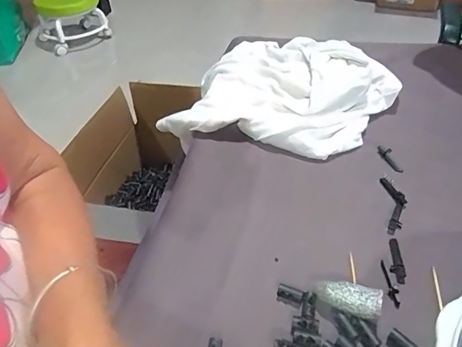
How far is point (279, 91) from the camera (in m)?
0.439
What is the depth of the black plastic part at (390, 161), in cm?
39.9
